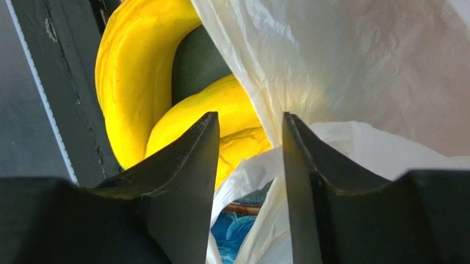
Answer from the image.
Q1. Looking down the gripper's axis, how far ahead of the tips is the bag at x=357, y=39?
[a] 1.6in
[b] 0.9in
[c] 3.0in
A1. [c]

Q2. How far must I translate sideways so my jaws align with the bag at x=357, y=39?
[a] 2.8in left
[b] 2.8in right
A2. [b]

